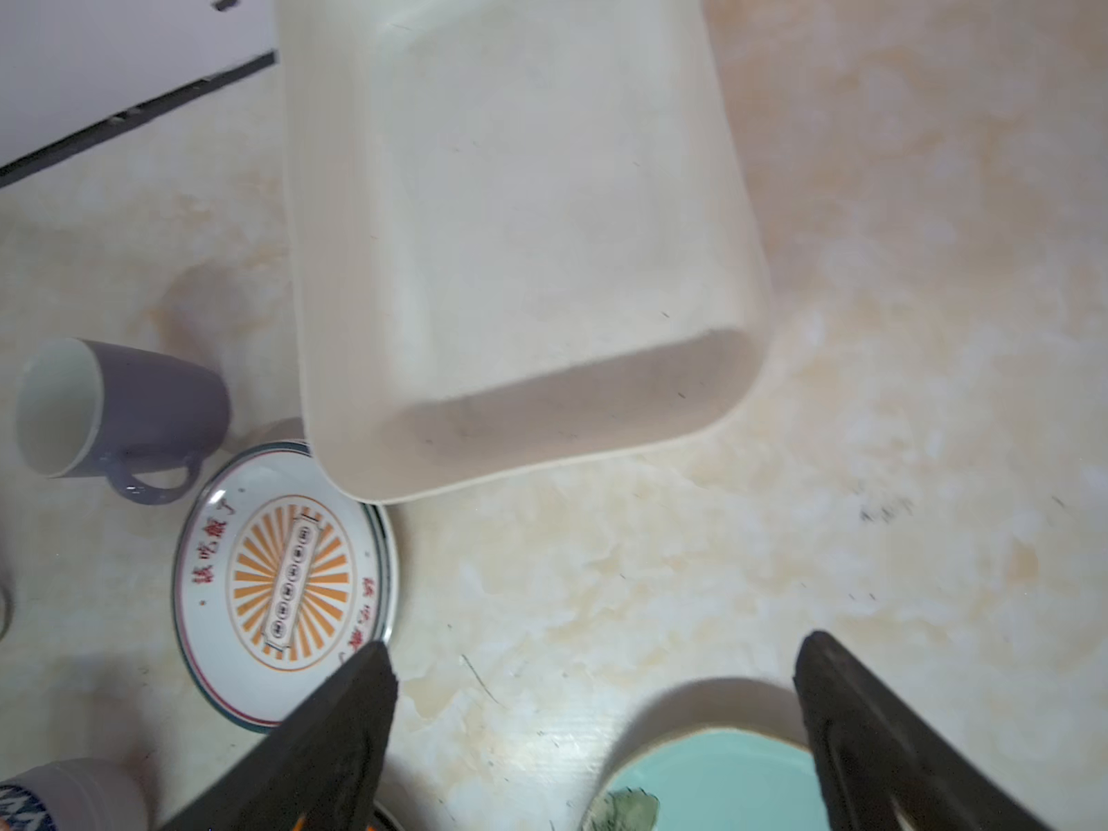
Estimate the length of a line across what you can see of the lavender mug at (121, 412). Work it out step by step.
Actual size ~ 8.4 cm
Opposite edges: (104, 475), (140, 350)
Size in pixels = sqrt((140 - 104)**2 + (475 - 350)**2) = 130 px
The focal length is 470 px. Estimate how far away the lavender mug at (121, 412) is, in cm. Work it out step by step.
Distance from the camera = focal length * actual size / size in pixels = 470 * 8.4 / 130 = 30.4 cm
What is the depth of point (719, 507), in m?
0.27
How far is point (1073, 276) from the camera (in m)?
0.24
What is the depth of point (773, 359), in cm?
27.4
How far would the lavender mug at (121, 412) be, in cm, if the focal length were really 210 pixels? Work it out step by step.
Distance from the camera = focal length * actual size / size in pixels = 210 * 8.4 / 130 = 13.6 cm
